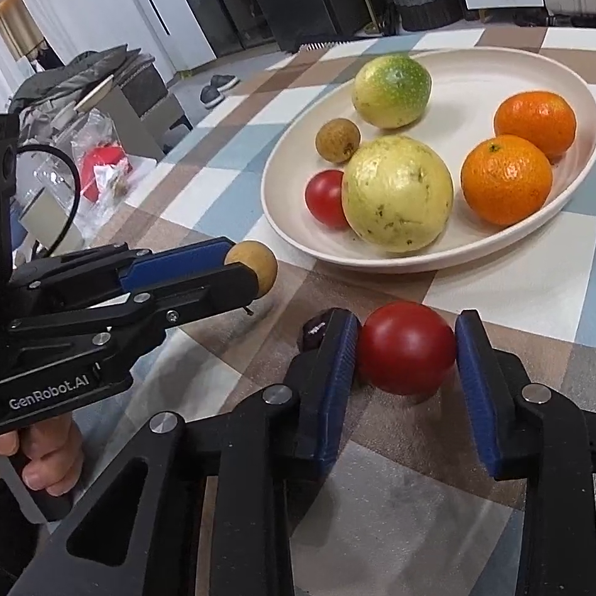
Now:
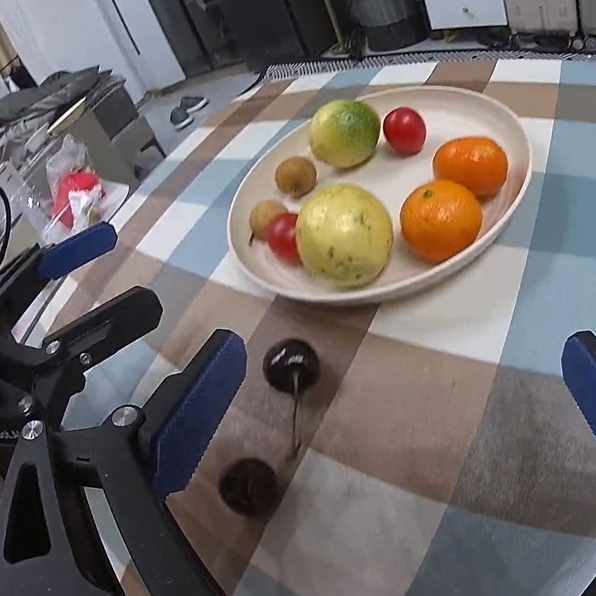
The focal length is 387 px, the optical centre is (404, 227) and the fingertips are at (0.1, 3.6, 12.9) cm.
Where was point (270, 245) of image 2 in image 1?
[308, 206]
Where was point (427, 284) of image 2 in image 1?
[491, 251]
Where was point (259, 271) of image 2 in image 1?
[296, 235]
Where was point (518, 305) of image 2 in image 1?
[593, 277]
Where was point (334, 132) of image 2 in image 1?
[381, 88]
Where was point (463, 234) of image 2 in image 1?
[533, 194]
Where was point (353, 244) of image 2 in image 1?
[407, 203]
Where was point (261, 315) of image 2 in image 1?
[298, 285]
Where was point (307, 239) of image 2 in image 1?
[354, 195]
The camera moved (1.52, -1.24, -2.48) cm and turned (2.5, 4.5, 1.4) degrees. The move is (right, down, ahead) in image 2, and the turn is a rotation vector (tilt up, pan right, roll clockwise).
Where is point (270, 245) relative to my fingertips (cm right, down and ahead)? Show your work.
Same point in image 1: (308, 206)
Lens distortion: small
With the camera's turn undone = (308, 206) rotated by (-2.5, -4.5, -1.4) degrees = (275, 225)
Disparity in y = 225 − 245 = -20 px
Pixels from centre = 225 − 227 = -2 px
Depth = (focal length × move down − pixels from centre × move ahead) / disparity = (387 × (-1.24) − (-2) × (-2.48)) / (-20) = (-479.88 − 4.96) / (-20) = -484.84 / (-20) = 24.2 cm
Right of the camera ≈ -8.8 cm
Down from the camera ≈ 1.2 cm
From the fingertips = (right, down, depth) − fingertips = (-8.8, 1.2, 24.2) − (0.1, 3.6, 12.9) = (-8.9, -2.4, 11.3) cm
Between the fingers? no
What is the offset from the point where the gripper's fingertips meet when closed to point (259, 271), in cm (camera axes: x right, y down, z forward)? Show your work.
Same point in image 1: (296, 235)
Lens distortion: too large to triangulate
Depth ≈ 23.4 cm
Right of the camera ≈ -9.3 cm
Down from the camera ≈ 2.8 cm
From the fingertips = (right, down, depth) − fingertips = (-9.3, 2.8, 23.4) − (0.1, 3.6, 12.9) = (-9.4, -0.8, 10.5) cm
Between the fingers? no
